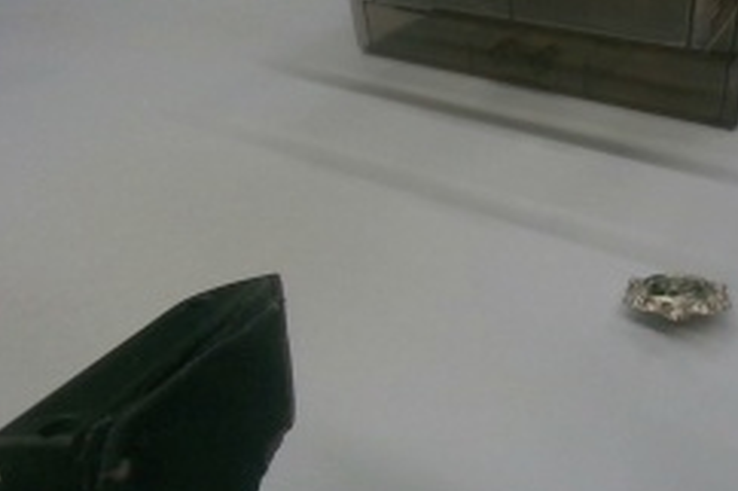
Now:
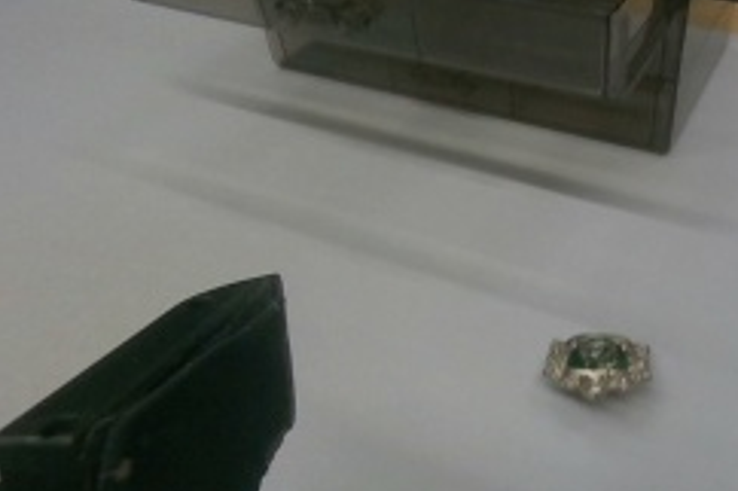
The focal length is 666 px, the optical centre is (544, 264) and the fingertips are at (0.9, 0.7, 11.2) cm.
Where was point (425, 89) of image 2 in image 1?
[502, 70]
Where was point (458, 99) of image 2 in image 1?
[533, 78]
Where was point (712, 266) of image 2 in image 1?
out of view
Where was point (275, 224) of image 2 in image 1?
[362, 178]
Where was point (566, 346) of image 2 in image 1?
[644, 282]
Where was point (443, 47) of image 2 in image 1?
[534, 6]
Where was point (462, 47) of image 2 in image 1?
[553, 4]
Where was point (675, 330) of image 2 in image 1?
out of view
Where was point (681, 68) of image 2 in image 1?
out of view
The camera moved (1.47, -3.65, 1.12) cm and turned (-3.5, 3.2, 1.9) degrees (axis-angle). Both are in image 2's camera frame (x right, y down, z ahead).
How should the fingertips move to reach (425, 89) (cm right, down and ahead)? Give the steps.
Match in image 1: (502, 70)
Lens distortion: small
With the camera's turn undone = (502, 70) rotated by (3.5, -3.2, -1.9) degrees = (456, 26)
Disparity in y = 26 - 89 = -63 px
Pixels from centre = 26 - 264 = -238 px
Depth = (focal length · move down - pixels from centre · move ahead) / disparity = (666 · (-3.65) - (-238) · 1.12) / (-63) = (-2430.9 - (-266.56)) / (-63) = -2164.34 / (-63) = 34.4 cm
Right of the camera = (x - centre x) · depth / focal length = (425 - 544) · 34.4 / 666 = -6.1 cm
Down from the camera = (y - centre y) · depth / focal length = (89 - 264) · 34.4 / 666 = -9.0 cm
From the fingertips = (right, down, depth) - fingertips = (-6.1, -9.0, 34.4) - (0.9, 0.7, 11.2) = (-7.0, -9.7, 23.2) cm
Between the fingers? no
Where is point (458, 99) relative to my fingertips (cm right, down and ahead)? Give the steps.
Match in image 1: (533, 78)
Lens distortion: small
With the camera's turn undone = (533, 78) rotated by (3.5, -3.2, -1.9) degrees = (488, 34)
Disparity in y = 34 - 99 = -65 px
Pixels from centre = 34 - 264 = -230 px
Depth = (focal length · move down - pixels from centre · move ahead) / disparity = (666 · (-3.65) - (-230) · 1.12) / (-65) = (-2430.9 - (-257.6)) / (-65) = -2173.3 / (-65) = 33.4 cm
Right of the camera = (x - centre x) · depth / focal length = (458 - 544) · 33.4 / 666 = -4.3 cm
Down from the camera = (y - centre y) · depth / focal length = (99 - 264) · 33.4 / 666 = -8.3 cm
From the fingertips = (right, down, depth) - fingertips = (-4.3, -8.3, 33.4) - (0.9, 0.7, 11.2) = (-5.2, -9.0, 22.2) cm
Between the fingers? no
